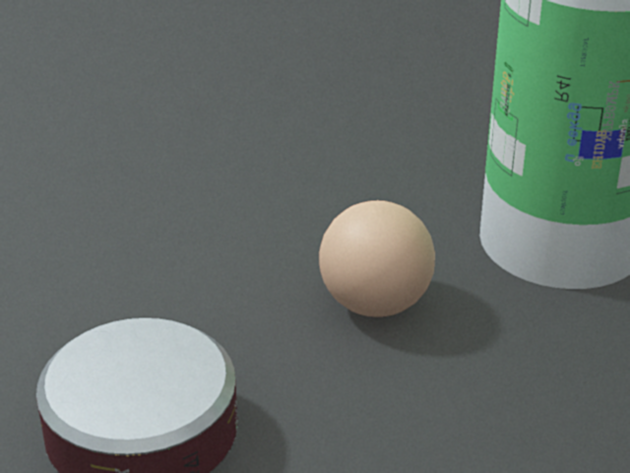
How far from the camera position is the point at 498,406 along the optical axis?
0.581 m

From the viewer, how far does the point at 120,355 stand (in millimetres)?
557

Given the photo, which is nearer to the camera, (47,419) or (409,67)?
(47,419)

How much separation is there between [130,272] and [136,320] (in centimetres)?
9.0

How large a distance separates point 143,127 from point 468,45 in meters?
0.236

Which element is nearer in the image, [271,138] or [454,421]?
[454,421]

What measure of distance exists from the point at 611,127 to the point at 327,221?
17.4 cm

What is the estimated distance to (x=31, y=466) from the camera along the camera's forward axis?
1.807 ft

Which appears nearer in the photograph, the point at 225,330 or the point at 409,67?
the point at 225,330

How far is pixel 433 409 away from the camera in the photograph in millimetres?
580

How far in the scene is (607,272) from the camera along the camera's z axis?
649 millimetres

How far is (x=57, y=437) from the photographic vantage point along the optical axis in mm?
525

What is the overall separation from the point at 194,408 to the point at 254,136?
27.7 cm

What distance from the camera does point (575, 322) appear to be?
0.630 m

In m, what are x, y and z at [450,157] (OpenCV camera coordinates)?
(0.080, -0.047, 0.754)

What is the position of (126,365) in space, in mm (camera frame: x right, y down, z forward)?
(-82, 56, 552)

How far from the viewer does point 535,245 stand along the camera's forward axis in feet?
2.109
